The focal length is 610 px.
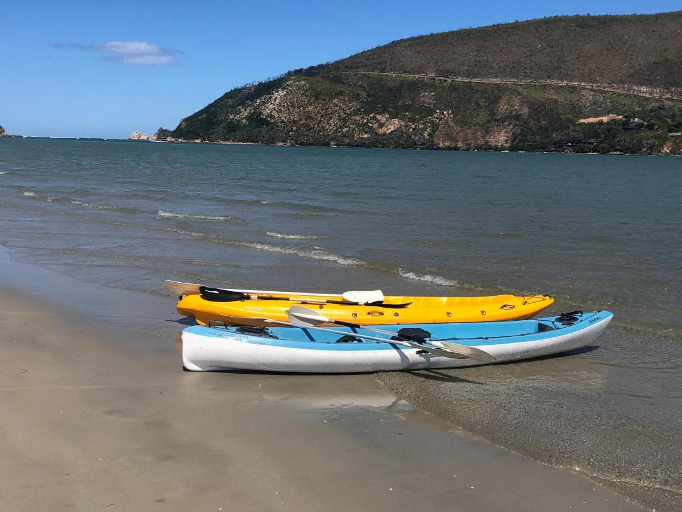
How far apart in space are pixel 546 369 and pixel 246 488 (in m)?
4.31

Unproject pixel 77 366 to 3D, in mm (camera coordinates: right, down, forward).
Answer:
(-2794, 1170, 6496)

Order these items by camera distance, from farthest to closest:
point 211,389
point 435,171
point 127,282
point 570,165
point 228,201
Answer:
1. point 570,165
2. point 435,171
3. point 228,201
4. point 127,282
5. point 211,389

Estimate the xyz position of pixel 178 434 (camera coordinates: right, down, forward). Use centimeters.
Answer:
(-134, 148, 507)

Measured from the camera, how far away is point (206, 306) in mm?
7746

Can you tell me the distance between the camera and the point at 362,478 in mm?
4551

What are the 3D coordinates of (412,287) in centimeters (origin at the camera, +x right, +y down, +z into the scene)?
(128, 56, 1098)

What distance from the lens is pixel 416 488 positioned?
4457mm

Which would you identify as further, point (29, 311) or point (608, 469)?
point (29, 311)

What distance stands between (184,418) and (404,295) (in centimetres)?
568

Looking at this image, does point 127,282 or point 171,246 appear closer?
point 127,282

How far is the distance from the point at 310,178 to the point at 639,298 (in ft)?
86.2

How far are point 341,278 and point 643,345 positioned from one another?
17.4 feet

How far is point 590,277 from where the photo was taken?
1161 cm

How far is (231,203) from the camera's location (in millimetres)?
22391

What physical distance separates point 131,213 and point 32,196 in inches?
240

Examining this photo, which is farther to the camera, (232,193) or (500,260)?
(232,193)

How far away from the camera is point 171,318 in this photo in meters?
8.50

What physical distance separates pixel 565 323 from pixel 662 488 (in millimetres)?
3285

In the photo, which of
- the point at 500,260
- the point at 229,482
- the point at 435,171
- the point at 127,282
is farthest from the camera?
the point at 435,171

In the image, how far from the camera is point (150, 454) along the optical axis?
4.73 meters

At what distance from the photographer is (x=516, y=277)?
11781 mm

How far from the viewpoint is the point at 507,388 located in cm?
663
